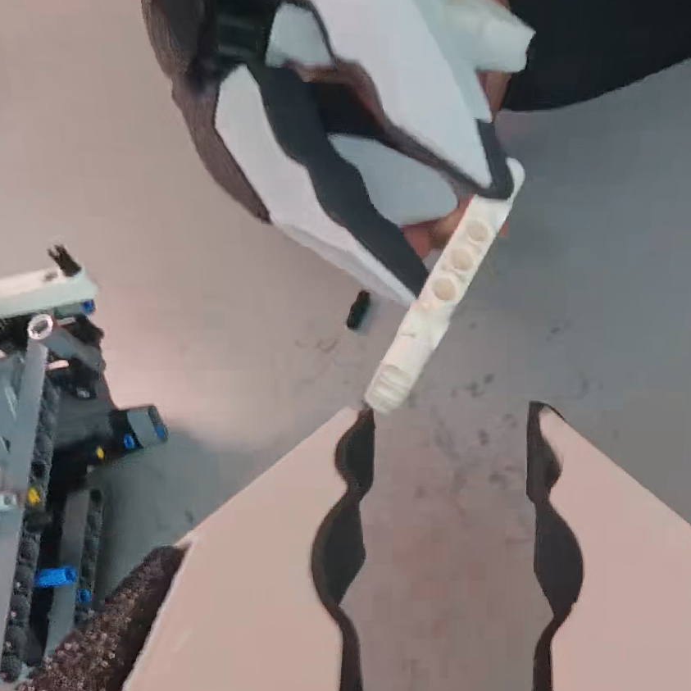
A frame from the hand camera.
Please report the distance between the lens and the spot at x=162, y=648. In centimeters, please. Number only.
7.8
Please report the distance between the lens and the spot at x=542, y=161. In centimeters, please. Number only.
28.5
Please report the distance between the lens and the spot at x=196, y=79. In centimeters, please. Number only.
23.2
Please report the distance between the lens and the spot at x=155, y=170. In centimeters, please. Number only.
37.4
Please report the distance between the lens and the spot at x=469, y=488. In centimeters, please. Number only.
20.1
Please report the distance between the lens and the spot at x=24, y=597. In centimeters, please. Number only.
18.7
